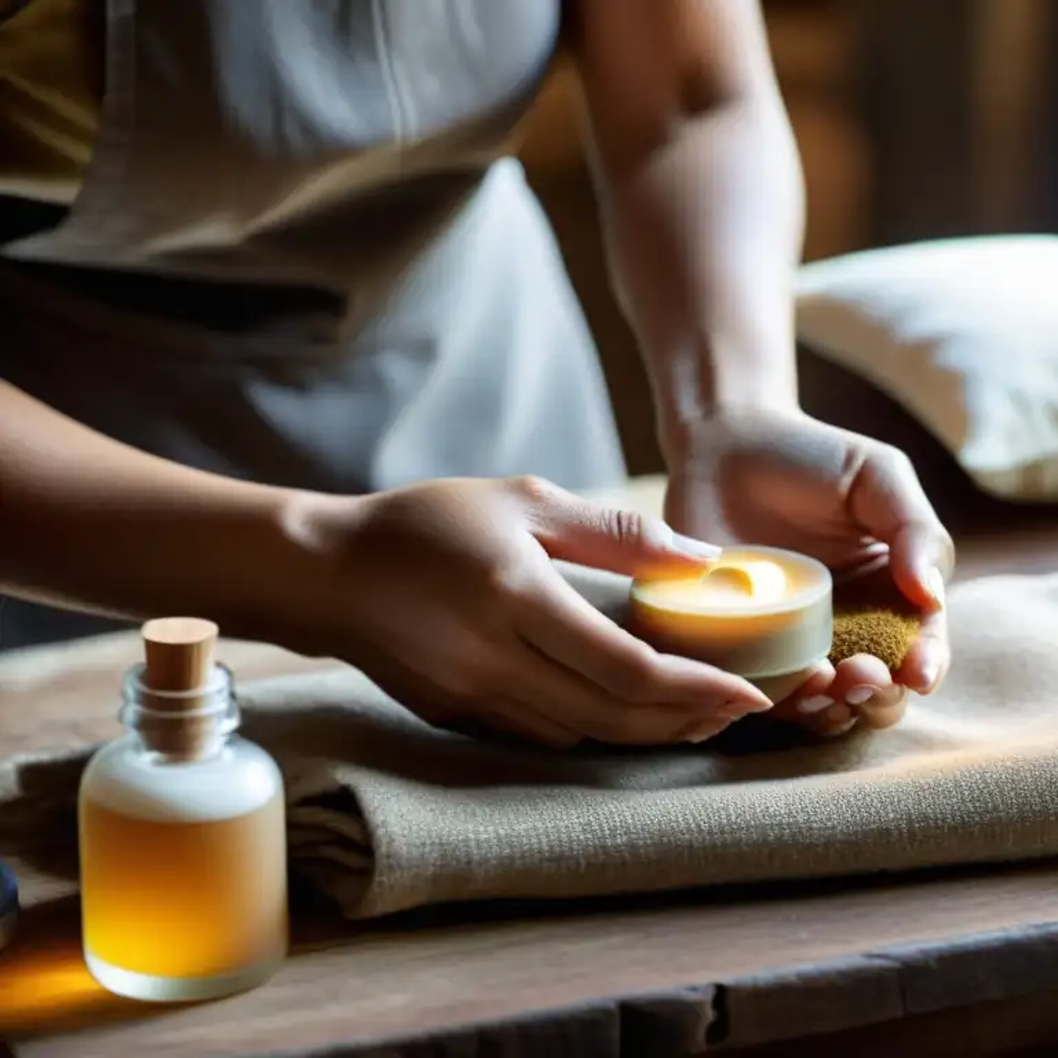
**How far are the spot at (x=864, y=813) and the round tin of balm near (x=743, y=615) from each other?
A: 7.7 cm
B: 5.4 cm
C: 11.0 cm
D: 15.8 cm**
A

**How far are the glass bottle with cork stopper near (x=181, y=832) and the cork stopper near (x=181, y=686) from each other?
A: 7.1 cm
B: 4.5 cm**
B

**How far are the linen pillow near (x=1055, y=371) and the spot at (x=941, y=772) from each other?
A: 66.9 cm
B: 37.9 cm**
B

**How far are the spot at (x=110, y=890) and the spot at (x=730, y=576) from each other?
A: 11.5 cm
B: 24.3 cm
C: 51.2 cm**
B

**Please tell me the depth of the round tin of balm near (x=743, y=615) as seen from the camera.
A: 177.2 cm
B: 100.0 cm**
B

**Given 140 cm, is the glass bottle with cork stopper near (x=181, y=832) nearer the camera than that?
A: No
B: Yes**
B

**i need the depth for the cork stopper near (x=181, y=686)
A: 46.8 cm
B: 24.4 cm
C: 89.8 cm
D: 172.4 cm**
C

